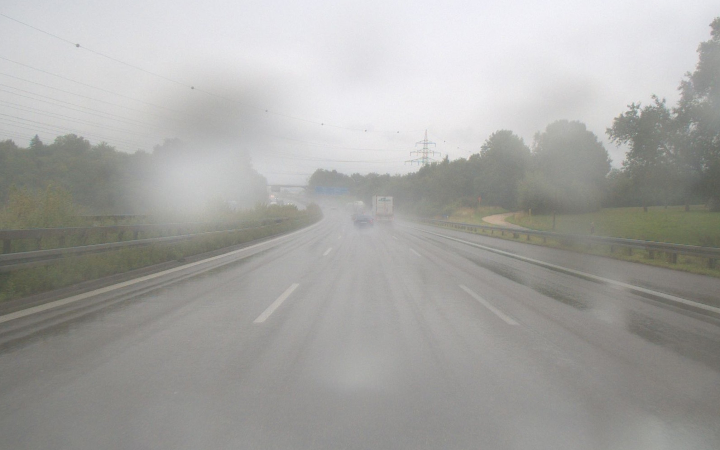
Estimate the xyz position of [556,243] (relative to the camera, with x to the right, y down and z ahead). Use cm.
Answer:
(1029, 93, 3789)

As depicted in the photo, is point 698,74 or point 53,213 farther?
point 698,74

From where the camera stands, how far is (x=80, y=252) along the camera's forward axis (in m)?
16.1

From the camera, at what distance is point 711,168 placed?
59.7 metres

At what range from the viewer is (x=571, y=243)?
120 feet

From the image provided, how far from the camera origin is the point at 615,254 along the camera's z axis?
28.3 metres

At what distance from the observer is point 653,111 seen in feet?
208

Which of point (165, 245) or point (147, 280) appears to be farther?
point (165, 245)

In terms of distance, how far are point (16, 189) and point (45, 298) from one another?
6.85 m

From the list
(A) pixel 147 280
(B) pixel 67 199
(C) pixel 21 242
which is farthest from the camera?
(B) pixel 67 199

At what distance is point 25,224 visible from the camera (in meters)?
16.8

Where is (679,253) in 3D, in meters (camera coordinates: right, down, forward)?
(10.72, 0.92, 24.17)

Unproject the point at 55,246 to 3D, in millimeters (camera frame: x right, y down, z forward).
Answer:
(-6417, 424, 15689)

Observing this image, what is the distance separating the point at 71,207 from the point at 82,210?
438 millimetres

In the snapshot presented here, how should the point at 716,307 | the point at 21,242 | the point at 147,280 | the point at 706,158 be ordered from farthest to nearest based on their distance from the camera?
the point at 706,158 → the point at 147,280 → the point at 21,242 → the point at 716,307

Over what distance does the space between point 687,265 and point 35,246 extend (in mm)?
18152

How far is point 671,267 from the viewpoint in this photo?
22.4 metres

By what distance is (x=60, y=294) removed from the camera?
46.2 ft

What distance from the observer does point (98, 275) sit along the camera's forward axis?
54.8ft

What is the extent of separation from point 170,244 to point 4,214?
21.2ft

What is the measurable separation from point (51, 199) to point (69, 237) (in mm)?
5855

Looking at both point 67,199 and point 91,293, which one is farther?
point 67,199

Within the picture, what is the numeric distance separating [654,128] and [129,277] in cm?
5153
